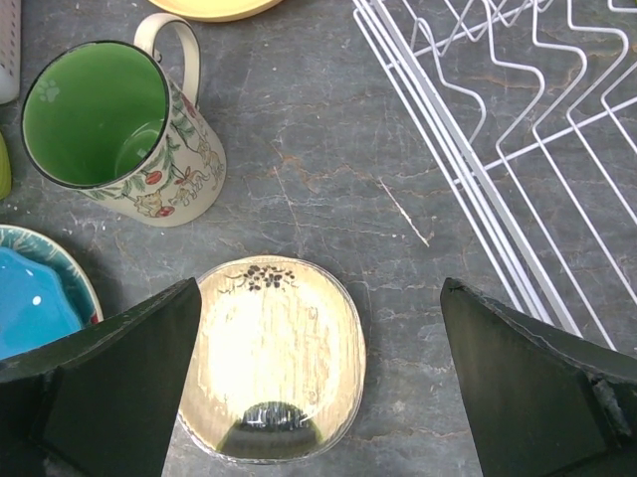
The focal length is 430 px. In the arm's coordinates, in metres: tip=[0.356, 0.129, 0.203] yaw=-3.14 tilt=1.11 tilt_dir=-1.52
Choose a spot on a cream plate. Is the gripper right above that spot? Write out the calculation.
Cream plate: pixel (272, 395)
Spot straight below the gripper: (345, 314)
Gap right in the image ≈ -0.057 m
Gap up in the image ≈ -0.060 m
Image right, in the arm's axes = (cos(yaw), sin(yaw)) = (cos(-3.14), sin(-3.14)) = (-1.000, -0.002)
Image up, in the arm's axes = (-sin(yaw), cos(yaw)) = (0.002, -1.000)
Move = gap right × image right + gap up × image up = -0.057 × (-1.000, -0.002) + (-0.060) × (0.002, -1.000) = (0.057, 0.060) m
Target = tip + move = (0.356, 0.129) + (0.057, 0.060) = (0.413, 0.189) m
Distance to move = √(0.057² + 0.060²) = 0.083 m
Lined up (within 0.02 m)? 0.083 ≥ 0.02, so no
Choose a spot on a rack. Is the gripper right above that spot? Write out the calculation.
Rack: pixel (579, 121)
Spot straight below the gripper: (345, 314)
Gap right in the image ≈ 0.189 m
Gap up in the image ≈ 0.153 m
Image right, in the arm's axes = (cos(yaw), sin(yaw)) = (cos(-3.14), sin(-3.14)) = (-1.000, -0.002)
Image up, in the arm's axes = (-sin(yaw), cos(yaw)) = (0.002, -1.000)
Move = gap right × image right + gap up × image up = 0.189 × (-1.000, -0.002) + 0.153 × (0.002, -1.000) = (-0.189, -0.153) m
Target = tip + move = (0.356, 0.129) + (-0.189, -0.153) = (0.167, -0.024) m
Distance to move = √((-0.189)² + (-0.153)²) = 0.243 m
Lined up (within 0.02 m)? 0.243 ≥ 0.02, so no
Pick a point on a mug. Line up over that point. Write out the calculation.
Mug: pixel (119, 139)
Spot straight below the gripper: (345, 314)
Gap right in the image ≈ -0.187 m
Gap up in the image ≈ 0.143 m
Image right, in the arm's axes = (cos(yaw), sin(yaw)) = (cos(-3.14), sin(-3.14)) = (-1.000, -0.002)
Image up, in the arm's axes = (-sin(yaw), cos(yaw)) = (0.002, -1.000)
Move = gap right × image right + gap up × image up = -0.187 × (-1.000, -0.002) + 0.143 × (0.002, -1.000) = (0.187, -0.143) m
Target = tip + move = (0.356, 0.129) + (0.187, -0.143) = (0.543, -0.014) m
Distance to move = √(0.187² + (-0.143)²) = 0.235 m
Already lined up (within 0.02 m)? 0.235 ≥ 0.02, so no
